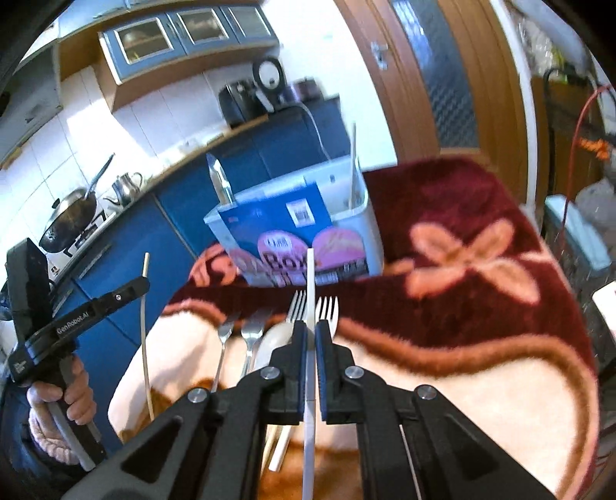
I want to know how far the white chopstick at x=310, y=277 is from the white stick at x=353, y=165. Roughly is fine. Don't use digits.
One hundred forty-two millimetres
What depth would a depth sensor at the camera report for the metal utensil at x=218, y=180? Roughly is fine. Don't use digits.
Two hundred eighty-four millimetres
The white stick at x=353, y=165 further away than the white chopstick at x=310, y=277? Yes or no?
Yes
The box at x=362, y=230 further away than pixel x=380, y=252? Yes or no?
No
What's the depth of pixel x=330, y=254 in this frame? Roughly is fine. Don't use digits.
Two hundred thirty-five millimetres
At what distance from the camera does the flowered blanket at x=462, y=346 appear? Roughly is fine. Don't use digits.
One hundred forty-seven millimetres
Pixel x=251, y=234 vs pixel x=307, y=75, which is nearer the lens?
Pixel x=251, y=234
